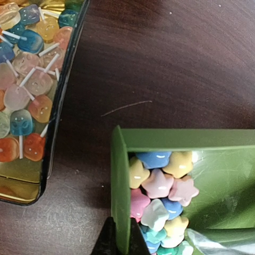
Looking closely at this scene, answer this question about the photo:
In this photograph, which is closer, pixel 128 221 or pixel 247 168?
pixel 128 221

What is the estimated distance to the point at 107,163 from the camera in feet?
0.54

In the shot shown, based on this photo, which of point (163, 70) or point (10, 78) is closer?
point (10, 78)

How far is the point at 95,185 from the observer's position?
0.16 m

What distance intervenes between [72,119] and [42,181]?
6.9 cm

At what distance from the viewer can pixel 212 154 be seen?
0.430ft

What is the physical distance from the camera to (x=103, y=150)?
165mm

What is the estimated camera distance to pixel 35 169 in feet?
0.46

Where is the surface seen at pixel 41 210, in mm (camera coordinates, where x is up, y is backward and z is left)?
(-79, -145, 82)

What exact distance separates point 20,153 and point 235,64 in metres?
0.30

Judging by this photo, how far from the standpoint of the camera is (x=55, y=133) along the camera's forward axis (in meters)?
0.15

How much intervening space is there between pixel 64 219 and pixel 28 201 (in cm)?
7.0

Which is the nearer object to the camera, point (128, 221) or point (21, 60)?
point (128, 221)

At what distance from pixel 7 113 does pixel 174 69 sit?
0.18 metres

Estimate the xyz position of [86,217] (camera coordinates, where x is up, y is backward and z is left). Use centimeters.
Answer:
(-8.9, -15.9, 4.0)

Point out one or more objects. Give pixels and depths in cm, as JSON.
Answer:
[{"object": "star candies", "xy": [162, 186], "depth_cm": 11.8}]

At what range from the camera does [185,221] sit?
141 millimetres

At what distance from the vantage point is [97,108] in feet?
0.54
